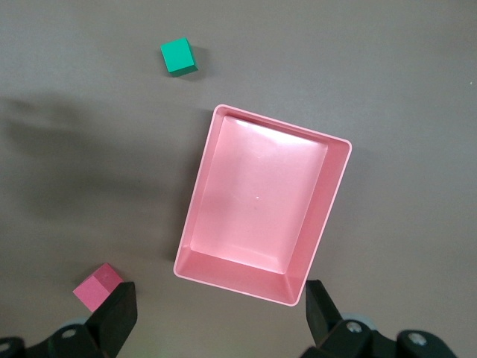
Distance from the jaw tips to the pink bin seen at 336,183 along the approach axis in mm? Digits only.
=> 338
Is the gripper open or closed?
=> Open
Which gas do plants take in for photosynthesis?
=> Carbon dioxide
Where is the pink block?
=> The pink block is next to the left black gripper finger.
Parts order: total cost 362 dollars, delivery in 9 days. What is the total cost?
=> 362 dollars
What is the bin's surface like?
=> Smooth and shiny
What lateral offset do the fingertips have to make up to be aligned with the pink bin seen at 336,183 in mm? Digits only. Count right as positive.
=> 181
